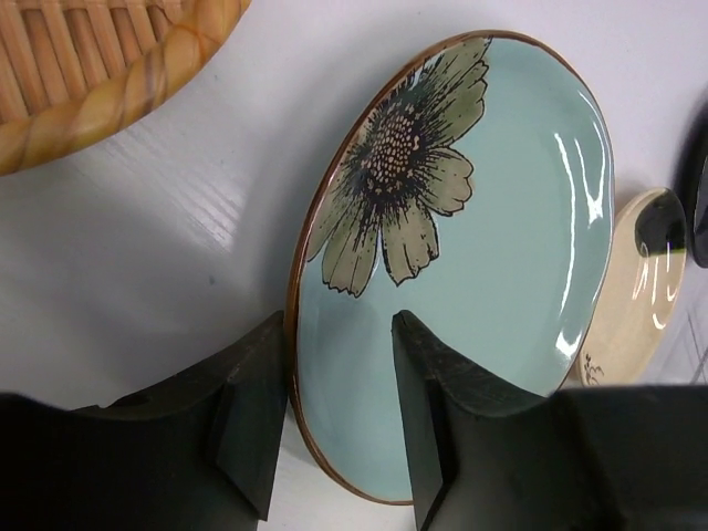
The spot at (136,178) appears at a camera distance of eleven centimetres.
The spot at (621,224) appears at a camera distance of twenty-eight centimetres.
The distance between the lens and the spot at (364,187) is fifteen centimetres.
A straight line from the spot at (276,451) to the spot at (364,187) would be nine centimetres long.
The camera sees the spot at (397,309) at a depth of seventeen centimetres.
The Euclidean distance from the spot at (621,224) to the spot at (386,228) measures twenty-one centimetres.
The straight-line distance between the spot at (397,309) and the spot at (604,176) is fourteen centimetres.
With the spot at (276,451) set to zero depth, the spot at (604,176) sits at ten centimetres.
